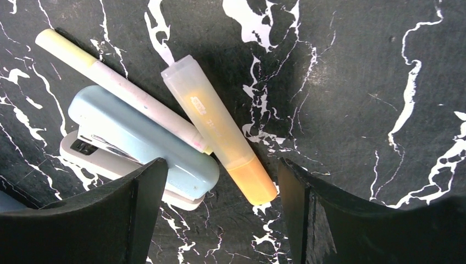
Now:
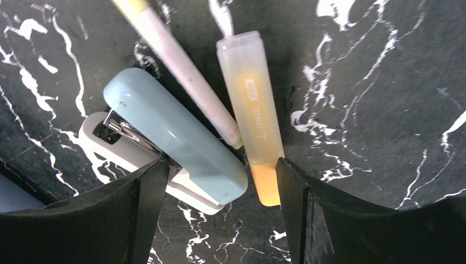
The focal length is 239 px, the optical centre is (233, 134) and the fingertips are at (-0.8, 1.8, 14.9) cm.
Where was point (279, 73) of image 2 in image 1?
[224, 93]
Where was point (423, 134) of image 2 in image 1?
[369, 136]
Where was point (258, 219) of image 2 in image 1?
[236, 225]
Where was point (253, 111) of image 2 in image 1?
[207, 123]
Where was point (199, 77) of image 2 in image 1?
[155, 103]
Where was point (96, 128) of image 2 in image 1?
[74, 144]
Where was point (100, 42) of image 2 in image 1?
[71, 81]
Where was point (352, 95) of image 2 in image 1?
[292, 106]
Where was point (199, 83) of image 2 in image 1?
[157, 109]
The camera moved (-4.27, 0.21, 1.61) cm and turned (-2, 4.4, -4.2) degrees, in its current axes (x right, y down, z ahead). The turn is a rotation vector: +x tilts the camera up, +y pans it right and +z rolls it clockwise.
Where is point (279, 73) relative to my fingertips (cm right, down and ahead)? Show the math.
Match in image 1: (224, 93)
Lens distortion: small
Without the rotation = (224, 93) rotated by (2, -4.4, 4.2) degrees = (209, 83)
Parallax in x = 209 - 279 = -70 px
Pixels from centre = 209 - 233 = -24 px
Depth = (focal length · move right - pixels from centre · move ahead) / parallax = (239 · (-4.27) - (-24) · 1.61) / (-70) = (-1020.53 - (-38.64)) / (-70) = -981.89 / (-70) = 14.0 cm
Right of the camera = (x - centre x) · depth / focal length = (279 - 233) · 14.0 / 239 = 2.7 cm
Down from the camera = (y - centre y) · depth / focal length = (73 - 134) · 14.0 / 239 = -3.6 cm
Offset = (right, down, depth) - fingertips = (2.7, -3.6, 14.0) - (-0.8, 1.8, 14.9) = (3.5, -5.4, -0.9) cm
If I closed now, would that point be between the fingertips? no
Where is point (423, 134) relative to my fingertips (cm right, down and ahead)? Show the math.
Match in image 1: (369, 136)
Lens distortion: small
Without the rotation = (369, 136) rotated by (2, -4.4, 4.2) degrees = (345, 137)
Parallax in x = 345 - 423 = -78 px
Pixels from centre = 345 - 233 = 112 px
Depth = (focal length · move right - pixels from centre · move ahead) / parallax = (239 · (-4.27) - 112 · 1.61) / (-78) = (-1020.53 - 180.32) / (-78) = -1200.85 / (-78) = 15.4 cm
Right of the camera ≈ 12.4 cm
Down from the camera ≈ 0.0 cm
Offset = (right, down, depth) - fingertips = (12.4, 0.0, 15.4) - (-0.8, 1.8, 14.9) = (13.2, -1.8, 0.5) cm
If I closed now, would that point be between the fingertips? no
